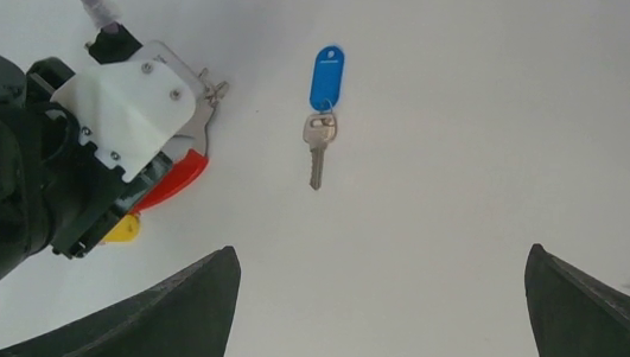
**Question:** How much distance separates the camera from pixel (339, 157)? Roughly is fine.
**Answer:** The depth is 35 cm.

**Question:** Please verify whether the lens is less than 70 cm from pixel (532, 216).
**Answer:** Yes

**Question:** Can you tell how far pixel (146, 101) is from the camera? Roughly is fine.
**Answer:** That's 29 cm.

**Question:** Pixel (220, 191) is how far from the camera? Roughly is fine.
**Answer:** Looks like 39 cm.

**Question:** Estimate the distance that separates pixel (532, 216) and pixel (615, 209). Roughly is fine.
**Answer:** They're about 4 cm apart.

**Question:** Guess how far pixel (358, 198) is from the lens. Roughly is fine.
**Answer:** 34 cm.

